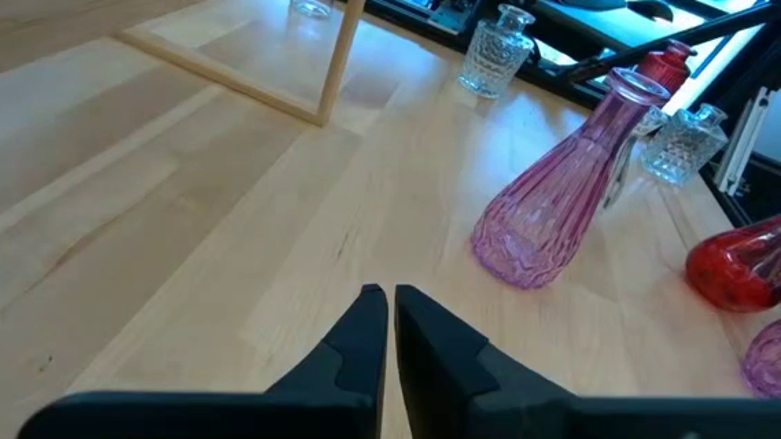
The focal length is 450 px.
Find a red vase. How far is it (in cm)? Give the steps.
Position in the image: (733, 262)
Edges: (733, 231), (733, 310)
Span in the image = 310 - 231 = 79 px
True span: about 6.6 cm
Distance from the camera = focal length * true span / span in the image = 450 * 6.6 / 79 = 37.6 cm
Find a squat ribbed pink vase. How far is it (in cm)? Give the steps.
Position in the image: (529, 232)
Edges: (499, 277), (636, 73)
Span in the image = sqrt((636 - 499)^2 + (277 - 73)^2) = 246 px
True span: about 15.1 cm
Distance from the camera = focal length * true span / span in the image = 450 * 15.1 / 246 = 27.6 cm
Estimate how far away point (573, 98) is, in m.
0.672
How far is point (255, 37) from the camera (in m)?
0.487
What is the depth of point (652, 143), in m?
0.572
